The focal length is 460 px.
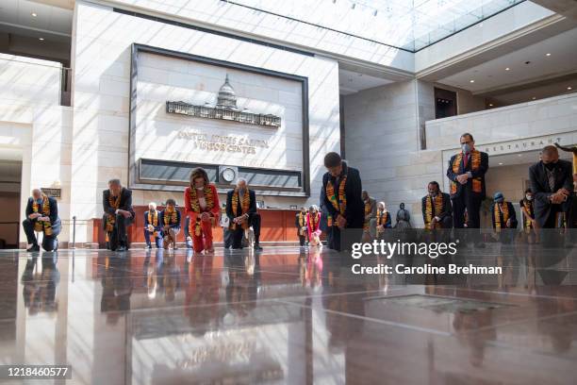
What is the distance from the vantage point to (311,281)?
2.68 metres

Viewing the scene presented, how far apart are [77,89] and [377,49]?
523 inches

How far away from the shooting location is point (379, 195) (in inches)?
926

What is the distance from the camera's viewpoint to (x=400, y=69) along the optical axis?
2234cm

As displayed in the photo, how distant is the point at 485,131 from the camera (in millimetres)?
19781

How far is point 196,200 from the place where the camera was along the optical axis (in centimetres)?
775

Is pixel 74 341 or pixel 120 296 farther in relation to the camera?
pixel 120 296

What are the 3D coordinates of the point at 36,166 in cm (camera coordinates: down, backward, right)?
(-84, -1496, -819)

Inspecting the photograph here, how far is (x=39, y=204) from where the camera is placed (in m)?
10.0

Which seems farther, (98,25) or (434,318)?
(98,25)

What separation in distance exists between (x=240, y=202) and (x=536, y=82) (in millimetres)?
21007

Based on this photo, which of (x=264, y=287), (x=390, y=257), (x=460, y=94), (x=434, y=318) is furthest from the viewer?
(x=460, y=94)

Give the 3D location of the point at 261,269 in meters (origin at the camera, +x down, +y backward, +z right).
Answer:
(0.64, -3.85, -0.22)

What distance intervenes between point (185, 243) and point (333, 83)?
10.5 meters

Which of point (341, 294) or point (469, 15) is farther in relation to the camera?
point (469, 15)

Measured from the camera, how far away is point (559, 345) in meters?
1.02

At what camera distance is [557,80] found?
23344 mm

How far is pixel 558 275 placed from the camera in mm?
3062

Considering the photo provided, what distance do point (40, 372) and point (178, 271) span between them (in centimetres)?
288

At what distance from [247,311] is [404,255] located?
158 inches

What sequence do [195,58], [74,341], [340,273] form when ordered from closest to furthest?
1. [74,341]
2. [340,273]
3. [195,58]

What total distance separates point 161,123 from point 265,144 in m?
4.36

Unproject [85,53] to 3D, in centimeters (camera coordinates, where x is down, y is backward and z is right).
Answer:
(-482, -1597, -704)
